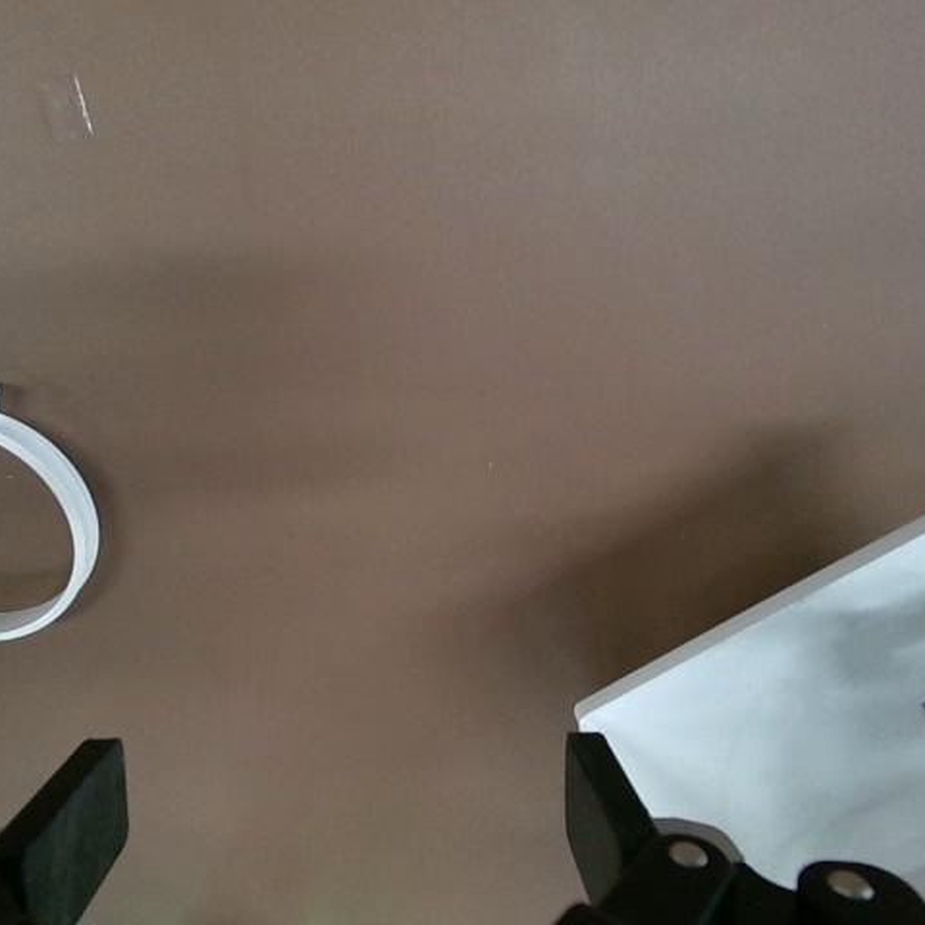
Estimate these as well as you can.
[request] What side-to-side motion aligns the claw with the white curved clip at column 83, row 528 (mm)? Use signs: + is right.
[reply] -188
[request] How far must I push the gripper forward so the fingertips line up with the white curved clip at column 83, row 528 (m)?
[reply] 0.306
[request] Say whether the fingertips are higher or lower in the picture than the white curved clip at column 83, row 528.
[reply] lower
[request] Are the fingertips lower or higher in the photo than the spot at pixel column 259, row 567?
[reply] lower
